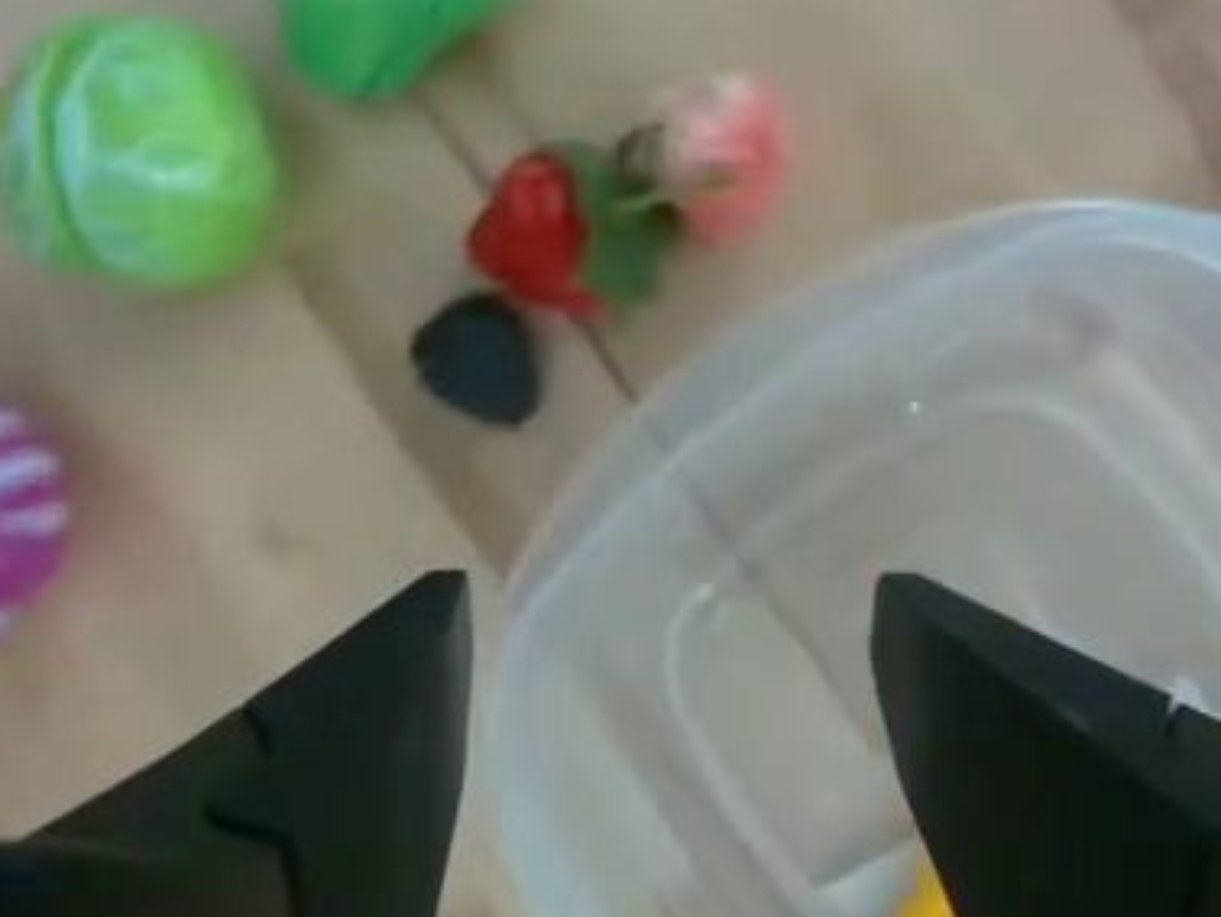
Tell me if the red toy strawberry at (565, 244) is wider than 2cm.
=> yes
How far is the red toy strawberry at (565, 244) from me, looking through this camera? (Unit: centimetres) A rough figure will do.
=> approximately 19cm
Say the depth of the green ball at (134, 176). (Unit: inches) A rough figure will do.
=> approximately 7in
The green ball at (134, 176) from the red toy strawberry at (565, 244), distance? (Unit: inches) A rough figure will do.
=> approximately 3in
